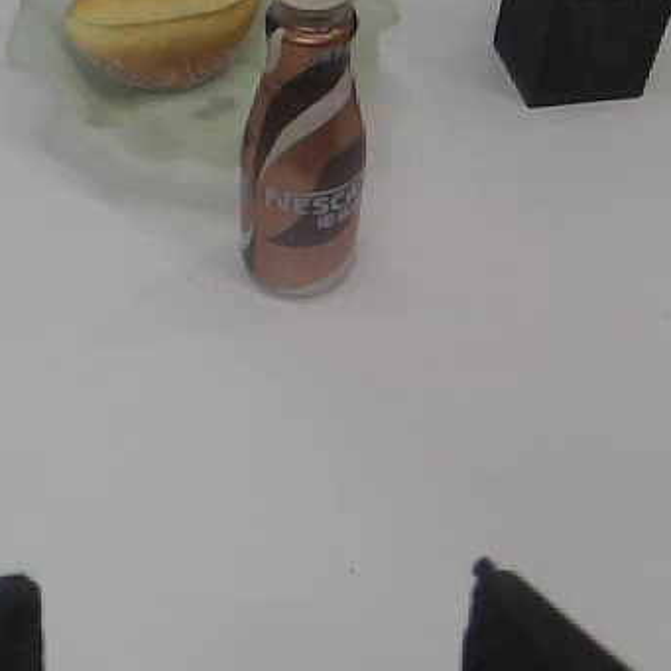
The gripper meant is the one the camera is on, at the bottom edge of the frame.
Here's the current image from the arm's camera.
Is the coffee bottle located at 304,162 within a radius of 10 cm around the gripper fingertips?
Nope
